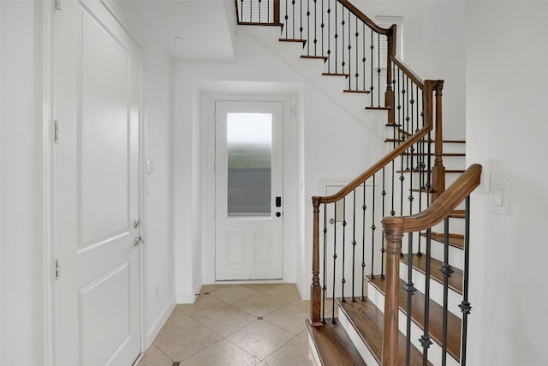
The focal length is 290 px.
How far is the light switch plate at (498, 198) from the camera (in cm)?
102.5
